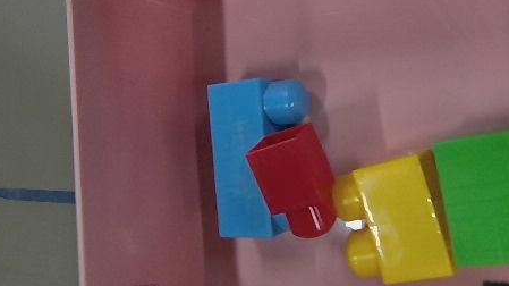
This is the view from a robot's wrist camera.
When the yellow block @ (403, 246) is dragged toward the photo's centre, which side of it leads, left or right?
(1) right (2) left
-> (2) left
If I put my fingers on the right side of the red block @ (289, 162), from the camera's view, are they between the red block @ (289, 162) and the yellow block @ (403, 246)?
(1) no (2) yes
-> (2) yes
